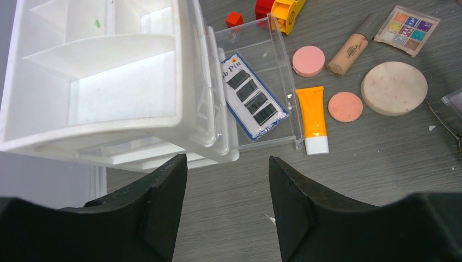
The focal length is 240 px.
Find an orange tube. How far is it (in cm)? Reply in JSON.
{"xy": [310, 95], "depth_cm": 40.2}
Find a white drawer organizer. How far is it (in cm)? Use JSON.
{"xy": [113, 102], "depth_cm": 26.1}
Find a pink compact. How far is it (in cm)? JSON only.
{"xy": [308, 59], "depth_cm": 41.5}
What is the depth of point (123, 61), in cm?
26.3
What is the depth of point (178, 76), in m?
0.220
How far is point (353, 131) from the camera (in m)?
0.381
